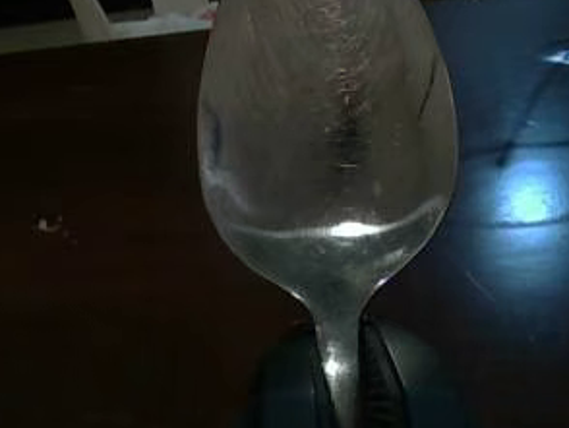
Operator: Where along the depth axis is pixel [320, 254], counting from the camera? Report lengths in mm. A rough figure will do.
Robot: 118
Operator: Depth to the spoon bowl at [326, 101], please. Report lengths in mm. A rough figure will do. Don't guess: give "missing" if it isn't shown.
Robot: 119
Operator: I need to know if pixel [353, 12] is closer than 90 millimetres to the camera. (Y/N)
Robot: N
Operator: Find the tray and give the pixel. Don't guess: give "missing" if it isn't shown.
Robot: missing
